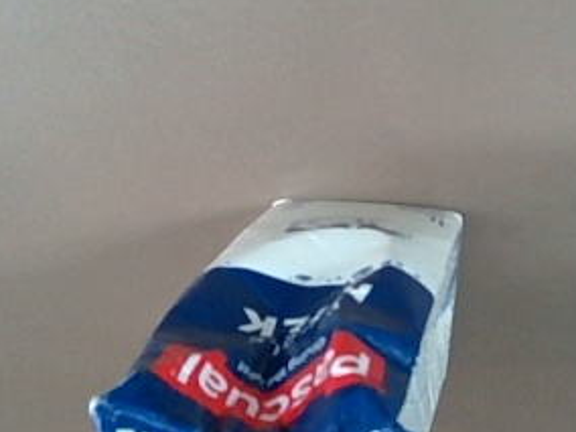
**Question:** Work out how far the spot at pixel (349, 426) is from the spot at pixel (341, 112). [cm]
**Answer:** 18.6

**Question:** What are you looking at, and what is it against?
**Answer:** A crumpled blue and white carton is against a plain greyish-brown surface.

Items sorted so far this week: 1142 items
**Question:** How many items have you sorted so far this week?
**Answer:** I have sorted 1142 items so far this week.

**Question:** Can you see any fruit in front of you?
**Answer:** No, no fruit.

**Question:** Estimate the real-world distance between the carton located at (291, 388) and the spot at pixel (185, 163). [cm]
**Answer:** 17.7

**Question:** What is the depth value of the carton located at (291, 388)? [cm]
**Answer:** 14.9

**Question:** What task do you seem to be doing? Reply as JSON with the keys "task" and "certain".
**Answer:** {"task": "approaching or handling a crumpled carton", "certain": false}

